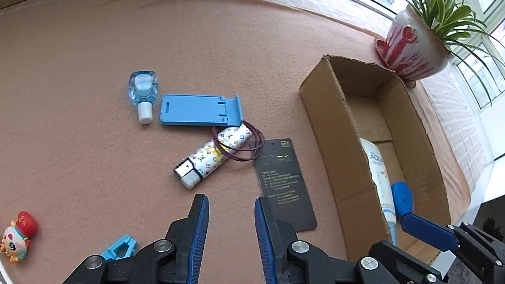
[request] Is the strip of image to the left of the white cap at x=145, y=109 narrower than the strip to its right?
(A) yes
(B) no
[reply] A
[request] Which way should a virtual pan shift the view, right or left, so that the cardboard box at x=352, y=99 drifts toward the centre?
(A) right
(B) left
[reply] A
